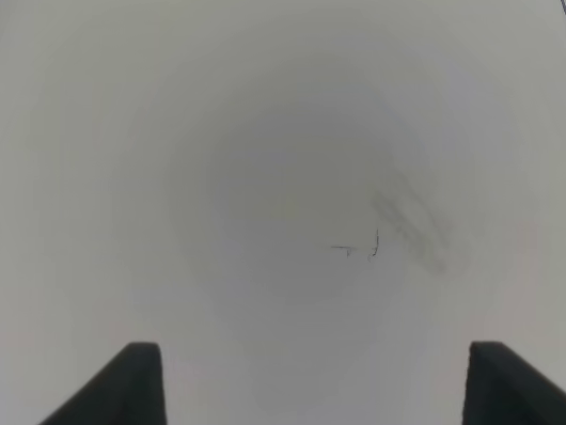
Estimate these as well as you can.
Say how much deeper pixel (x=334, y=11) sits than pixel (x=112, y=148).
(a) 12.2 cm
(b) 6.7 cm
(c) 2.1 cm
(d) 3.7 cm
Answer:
b
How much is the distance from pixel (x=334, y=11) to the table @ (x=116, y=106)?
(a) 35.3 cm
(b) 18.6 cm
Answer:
b
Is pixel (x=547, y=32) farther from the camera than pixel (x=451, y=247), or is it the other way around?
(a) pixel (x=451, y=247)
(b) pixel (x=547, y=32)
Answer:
b
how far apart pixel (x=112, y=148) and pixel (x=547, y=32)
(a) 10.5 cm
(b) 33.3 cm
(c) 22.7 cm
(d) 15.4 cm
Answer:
b
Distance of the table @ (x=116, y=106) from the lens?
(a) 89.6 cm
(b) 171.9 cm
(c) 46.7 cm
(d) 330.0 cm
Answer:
c
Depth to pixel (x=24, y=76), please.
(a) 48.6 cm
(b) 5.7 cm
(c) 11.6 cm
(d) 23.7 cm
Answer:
a
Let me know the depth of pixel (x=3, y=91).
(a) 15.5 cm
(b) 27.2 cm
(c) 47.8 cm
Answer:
c
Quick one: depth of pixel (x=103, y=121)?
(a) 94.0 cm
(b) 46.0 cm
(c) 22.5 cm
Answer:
b
